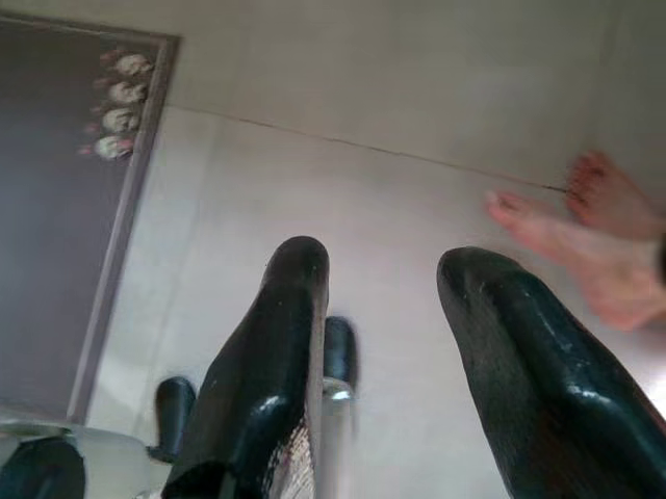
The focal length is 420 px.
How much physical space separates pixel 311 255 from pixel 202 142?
2.182 ft

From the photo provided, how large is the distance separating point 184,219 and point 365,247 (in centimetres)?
30.0

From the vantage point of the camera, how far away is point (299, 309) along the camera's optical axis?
73mm

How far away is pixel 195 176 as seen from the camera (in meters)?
0.691

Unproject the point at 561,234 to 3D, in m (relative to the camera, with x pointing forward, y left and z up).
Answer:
(0.530, -0.289, 0.012)

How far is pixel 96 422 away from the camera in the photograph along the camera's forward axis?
65.9 centimetres

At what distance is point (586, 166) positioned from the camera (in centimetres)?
64.0

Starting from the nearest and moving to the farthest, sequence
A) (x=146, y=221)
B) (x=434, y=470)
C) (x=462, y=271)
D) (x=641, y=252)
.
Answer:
(x=462, y=271)
(x=641, y=252)
(x=434, y=470)
(x=146, y=221)

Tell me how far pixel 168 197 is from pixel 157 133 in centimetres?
11.2

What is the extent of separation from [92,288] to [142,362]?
0.149 meters

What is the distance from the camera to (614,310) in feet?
1.648

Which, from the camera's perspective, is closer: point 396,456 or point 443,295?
point 443,295

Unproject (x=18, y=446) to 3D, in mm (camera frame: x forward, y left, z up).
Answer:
(282, 215, -137)

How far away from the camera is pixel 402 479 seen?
60.3 cm

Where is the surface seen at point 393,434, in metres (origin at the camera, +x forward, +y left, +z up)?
(0.612, -0.087, -0.279)

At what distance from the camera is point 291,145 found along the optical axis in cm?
68.8

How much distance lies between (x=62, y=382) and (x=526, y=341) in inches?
31.18

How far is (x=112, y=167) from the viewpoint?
702 mm

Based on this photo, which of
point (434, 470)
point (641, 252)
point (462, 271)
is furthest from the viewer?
point (434, 470)

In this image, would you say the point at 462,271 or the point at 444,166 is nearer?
the point at 462,271

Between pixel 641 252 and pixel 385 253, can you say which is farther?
pixel 385 253

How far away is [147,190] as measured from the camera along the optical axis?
69.5 cm

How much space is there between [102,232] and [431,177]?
0.548 m
